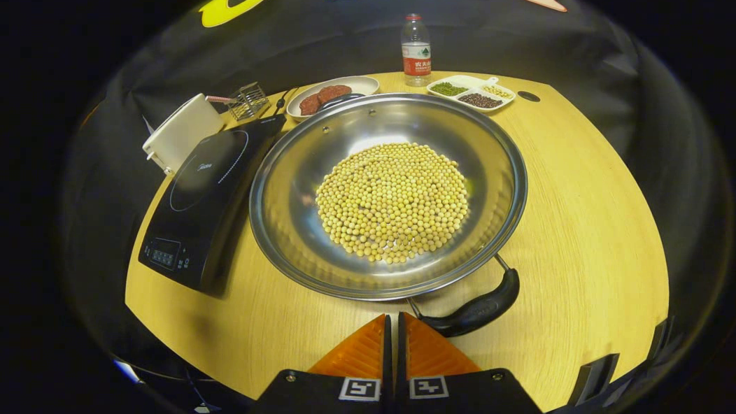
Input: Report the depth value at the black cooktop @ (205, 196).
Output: 0.256 m
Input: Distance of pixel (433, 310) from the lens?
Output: 0.169 m
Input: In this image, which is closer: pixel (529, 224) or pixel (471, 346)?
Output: pixel (471, 346)
